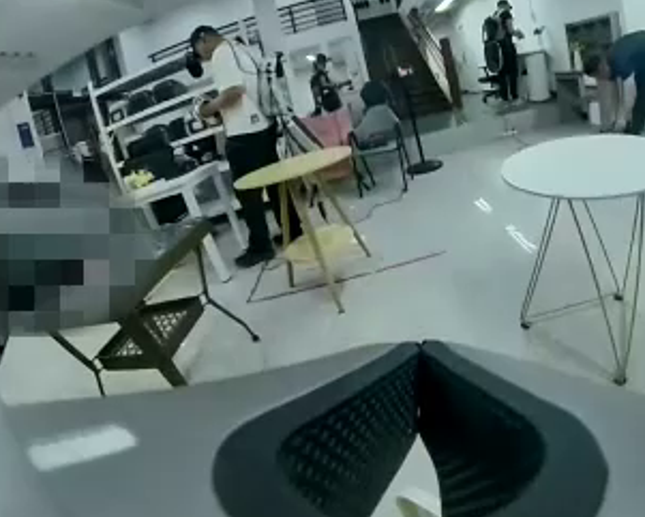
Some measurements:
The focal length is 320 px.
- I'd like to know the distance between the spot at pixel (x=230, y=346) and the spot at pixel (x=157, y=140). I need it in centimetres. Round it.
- About 273 cm apart.
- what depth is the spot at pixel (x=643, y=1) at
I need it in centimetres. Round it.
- Looks like 146 cm.
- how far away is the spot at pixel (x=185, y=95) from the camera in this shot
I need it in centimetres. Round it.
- That's 318 cm.
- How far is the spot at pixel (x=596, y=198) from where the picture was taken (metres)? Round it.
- I'd estimate 0.49 m.
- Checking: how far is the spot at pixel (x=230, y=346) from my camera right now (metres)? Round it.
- 1.69 m, roughly.
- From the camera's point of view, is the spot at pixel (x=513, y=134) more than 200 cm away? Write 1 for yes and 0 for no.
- 1
